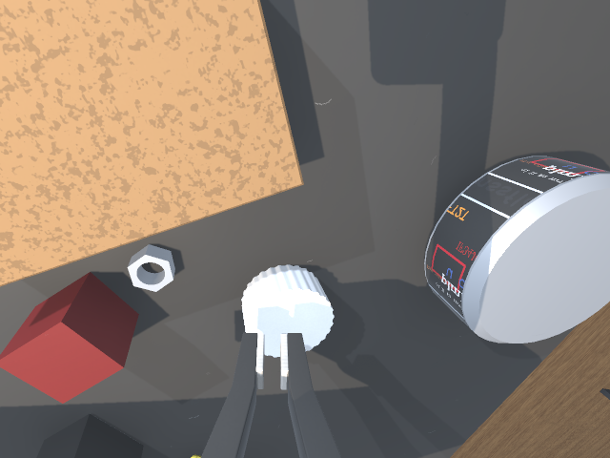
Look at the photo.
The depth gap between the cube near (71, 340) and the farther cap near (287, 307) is 3.5 cm.
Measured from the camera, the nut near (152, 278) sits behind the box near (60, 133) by 5.4 cm.
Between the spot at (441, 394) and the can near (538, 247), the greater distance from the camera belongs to the spot at (441, 394).
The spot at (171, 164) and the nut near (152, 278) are 6.4 cm apart.
